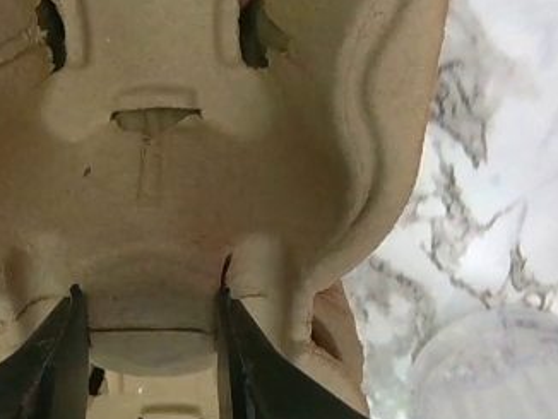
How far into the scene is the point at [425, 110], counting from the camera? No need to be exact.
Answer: 13 cm
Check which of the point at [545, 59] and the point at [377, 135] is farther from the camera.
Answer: the point at [545, 59]
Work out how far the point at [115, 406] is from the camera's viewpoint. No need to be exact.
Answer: 19 cm
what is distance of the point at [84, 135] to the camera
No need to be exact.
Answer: 16 cm
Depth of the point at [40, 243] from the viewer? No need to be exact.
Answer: 14 cm
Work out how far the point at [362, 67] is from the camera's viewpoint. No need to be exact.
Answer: 12 cm
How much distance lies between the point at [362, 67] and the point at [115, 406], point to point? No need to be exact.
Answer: 12 cm
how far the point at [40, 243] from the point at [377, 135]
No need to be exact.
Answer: 7 cm
